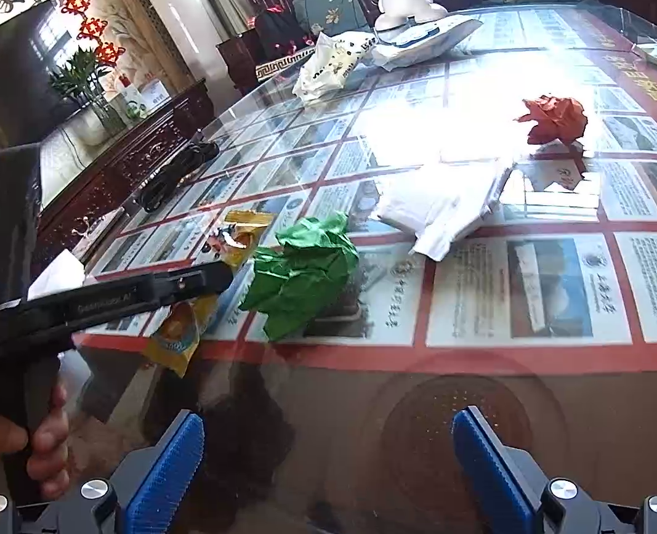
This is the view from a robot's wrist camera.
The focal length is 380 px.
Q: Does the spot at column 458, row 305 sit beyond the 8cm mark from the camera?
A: Yes.
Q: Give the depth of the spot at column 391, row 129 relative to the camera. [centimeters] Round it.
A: 35cm.
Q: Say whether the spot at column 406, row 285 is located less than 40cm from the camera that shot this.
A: Yes.
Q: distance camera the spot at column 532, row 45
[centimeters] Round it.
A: 45cm.
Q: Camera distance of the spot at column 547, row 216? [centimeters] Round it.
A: 19cm.
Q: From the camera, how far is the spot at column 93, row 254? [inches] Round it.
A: 18in.
